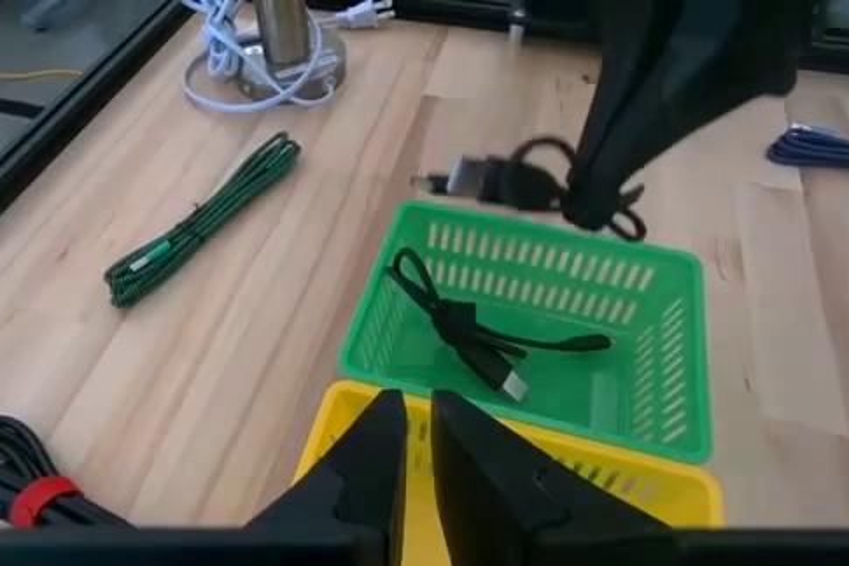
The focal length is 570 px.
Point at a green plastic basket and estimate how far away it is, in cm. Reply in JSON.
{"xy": [557, 283], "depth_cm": 30.5}
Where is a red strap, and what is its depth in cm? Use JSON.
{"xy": [51, 488], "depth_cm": 24.5}
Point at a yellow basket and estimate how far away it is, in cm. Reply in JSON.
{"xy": [669, 489], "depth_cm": 21.6}
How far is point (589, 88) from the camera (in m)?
0.461
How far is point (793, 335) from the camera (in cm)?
31.5
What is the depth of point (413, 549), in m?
0.249
